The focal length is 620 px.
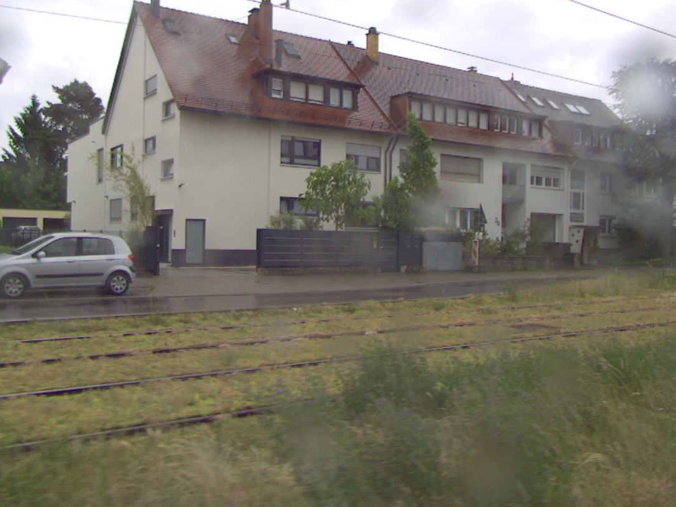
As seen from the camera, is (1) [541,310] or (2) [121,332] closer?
(2) [121,332]

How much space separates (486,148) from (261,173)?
15.0 m

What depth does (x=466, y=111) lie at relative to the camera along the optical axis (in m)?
36.6

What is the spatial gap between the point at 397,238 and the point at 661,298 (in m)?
11.2

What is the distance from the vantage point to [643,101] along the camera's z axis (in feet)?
130

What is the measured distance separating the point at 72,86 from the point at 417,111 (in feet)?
147

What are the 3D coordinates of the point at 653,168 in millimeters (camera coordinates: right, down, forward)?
(18671, -4946, 39520)

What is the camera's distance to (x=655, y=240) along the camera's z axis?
41.4m

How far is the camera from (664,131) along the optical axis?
43656 mm

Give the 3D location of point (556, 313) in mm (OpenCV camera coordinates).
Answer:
(4182, 1104, 12682)

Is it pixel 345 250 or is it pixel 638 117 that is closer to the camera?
pixel 345 250

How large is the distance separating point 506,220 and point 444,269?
14695 mm

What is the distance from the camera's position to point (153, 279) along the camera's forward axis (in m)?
17.3

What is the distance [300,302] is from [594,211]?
117ft

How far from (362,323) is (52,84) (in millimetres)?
64135

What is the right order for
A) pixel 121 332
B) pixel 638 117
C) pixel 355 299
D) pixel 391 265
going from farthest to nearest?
pixel 638 117
pixel 391 265
pixel 355 299
pixel 121 332

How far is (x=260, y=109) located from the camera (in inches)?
1055

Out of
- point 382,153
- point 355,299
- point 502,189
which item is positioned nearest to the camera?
point 355,299

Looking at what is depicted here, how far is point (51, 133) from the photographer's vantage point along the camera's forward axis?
2428 inches

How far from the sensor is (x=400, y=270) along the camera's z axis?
24.7 meters

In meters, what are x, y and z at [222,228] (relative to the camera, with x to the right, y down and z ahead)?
(-5.06, -1.03, 26.50)

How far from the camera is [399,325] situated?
409 inches
